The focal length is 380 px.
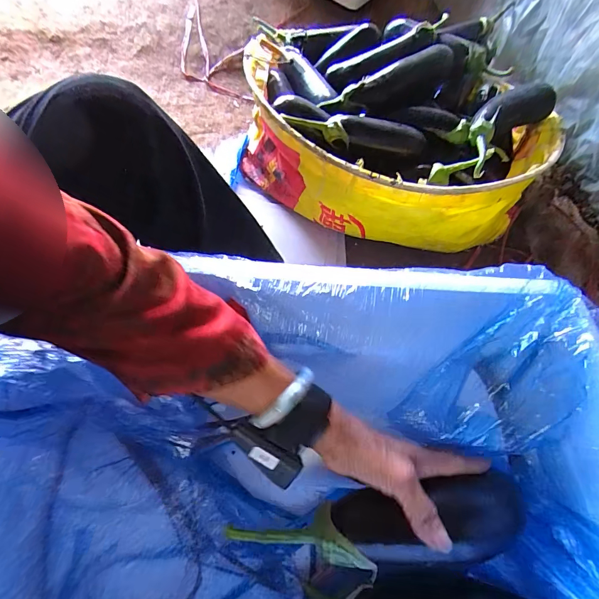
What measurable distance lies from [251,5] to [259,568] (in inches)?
53.35

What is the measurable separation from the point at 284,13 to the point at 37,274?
1.209 meters

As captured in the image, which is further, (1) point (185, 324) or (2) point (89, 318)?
(1) point (185, 324)

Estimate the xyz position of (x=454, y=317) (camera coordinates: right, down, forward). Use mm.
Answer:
(147, 17, 358)

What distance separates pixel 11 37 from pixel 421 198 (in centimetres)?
118.7

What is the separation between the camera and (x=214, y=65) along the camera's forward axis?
1.052 metres

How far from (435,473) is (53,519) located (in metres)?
0.381

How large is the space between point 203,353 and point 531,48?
40.42 inches

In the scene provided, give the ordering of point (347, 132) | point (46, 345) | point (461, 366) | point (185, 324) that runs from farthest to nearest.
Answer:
point (347, 132), point (461, 366), point (46, 345), point (185, 324)

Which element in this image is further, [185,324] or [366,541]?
[366,541]

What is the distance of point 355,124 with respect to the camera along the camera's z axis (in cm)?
62.7

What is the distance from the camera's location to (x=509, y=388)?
34.8 cm

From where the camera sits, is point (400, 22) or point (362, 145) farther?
point (400, 22)

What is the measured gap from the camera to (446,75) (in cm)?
76.5

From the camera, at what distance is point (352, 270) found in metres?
0.362

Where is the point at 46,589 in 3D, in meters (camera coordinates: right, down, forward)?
(-0.238, 0.274, 0.354)

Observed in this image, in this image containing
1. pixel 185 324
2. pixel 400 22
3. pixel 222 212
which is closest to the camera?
pixel 185 324

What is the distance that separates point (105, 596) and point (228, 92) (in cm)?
102.8

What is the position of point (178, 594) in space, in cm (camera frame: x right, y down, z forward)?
(-12.0, 29.3, 37.3)

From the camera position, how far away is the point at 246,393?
301 millimetres

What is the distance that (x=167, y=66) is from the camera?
999 millimetres

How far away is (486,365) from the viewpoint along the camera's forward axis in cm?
35.5

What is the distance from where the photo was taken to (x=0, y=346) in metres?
0.274
